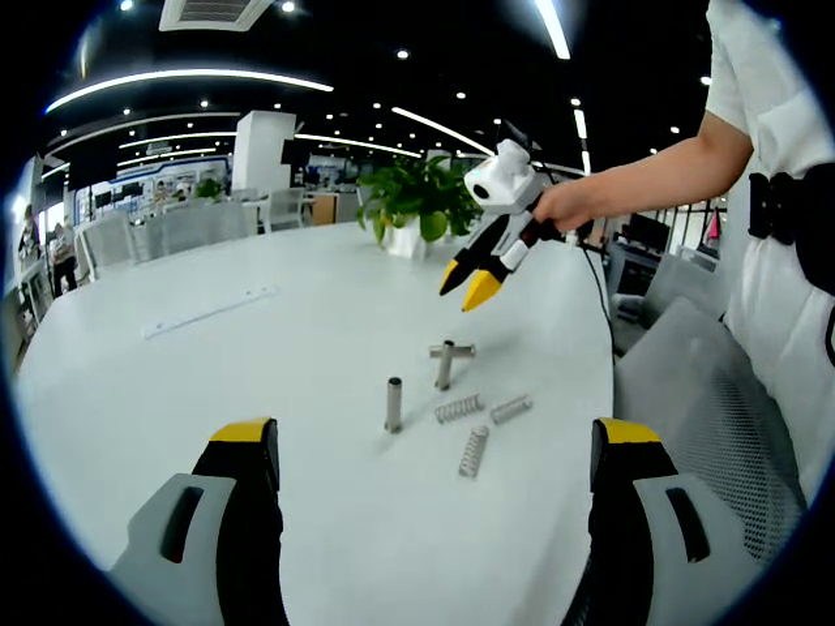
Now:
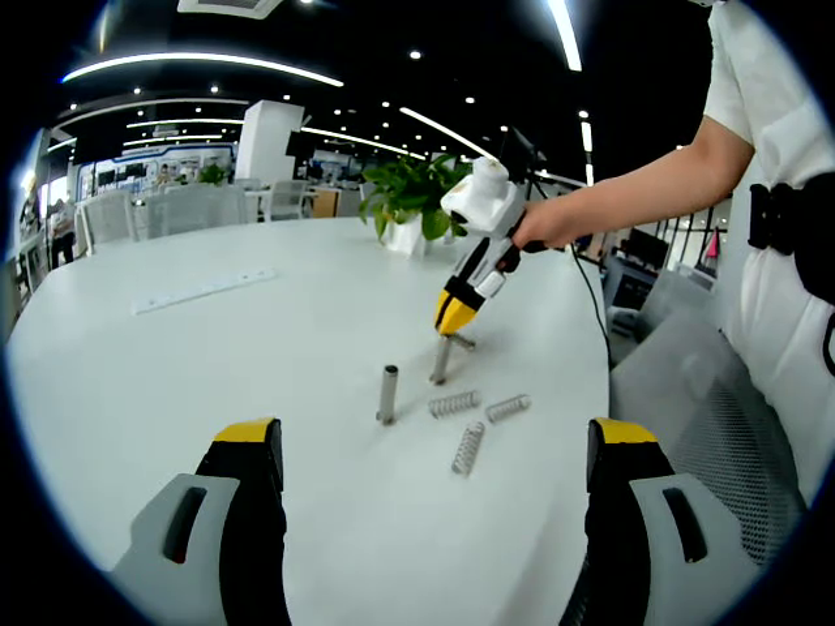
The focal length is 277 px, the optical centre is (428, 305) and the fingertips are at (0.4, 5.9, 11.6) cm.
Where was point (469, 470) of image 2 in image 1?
[475, 473]
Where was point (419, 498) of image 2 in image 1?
[427, 503]
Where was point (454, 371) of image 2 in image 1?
[458, 375]
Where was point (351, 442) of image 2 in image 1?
[357, 452]
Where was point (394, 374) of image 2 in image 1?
[398, 386]
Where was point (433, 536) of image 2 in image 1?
[442, 538]
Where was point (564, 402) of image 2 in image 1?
[568, 399]
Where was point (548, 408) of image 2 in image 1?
[552, 407]
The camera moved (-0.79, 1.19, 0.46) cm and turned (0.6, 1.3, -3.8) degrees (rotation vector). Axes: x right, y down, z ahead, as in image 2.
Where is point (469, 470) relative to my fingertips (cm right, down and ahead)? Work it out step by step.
Same point in image 1: (475, 473)
Lens distortion: significant, but it mostly cancels in the depth
Corrected for the turn = (475, 473) rotated by (-0.6, -1.3, 3.8) degrees = (457, 479)
Disparity in x = 457 - 469 = -12 px
Pixels from centre = 457 - 428 = 29 px
Depth = (focal length × move right - pixels from centre × move ahead) / disparity = (277 × (-0.79) - 29 × 0.46) / (-12) = (-218.83 - 13.34) / (-12) = -232.17 / (-12) = 19.3 cm
Right of the camera ≈ 3.3 cm
Down from the camera ≈ 13.3 cm
Offset = (right, down, depth) - fingertips = (3.3, 13.3, 19.3) - (0.4, 5.9, 11.6) = (2.9, 7.4, 7.7) cm
If I closed now, would that point be between the fingertips? no
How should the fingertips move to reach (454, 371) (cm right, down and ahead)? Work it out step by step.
Same point in image 1: (458, 375)
Lens distortion: small
Corrected for the turn = (458, 375) rotated by (-0.6, -1.3, 3.8) degrees = (447, 380)
Disparity in y = 380 - 371 = 9 px, too small to triangulate
Depth by eye ≈ 31.8 cm
Right of the camera ≈ 3.1 cm
Down from the camera ≈ 7.7 cm
Offset = (right, down, depth) - fingertips = (3.1, 7.7, 31.8) - (0.4, 5.9, 11.6) = (2.7, 1.8, 20.2) cm
If I closed now, would that point be between the fingertips? no
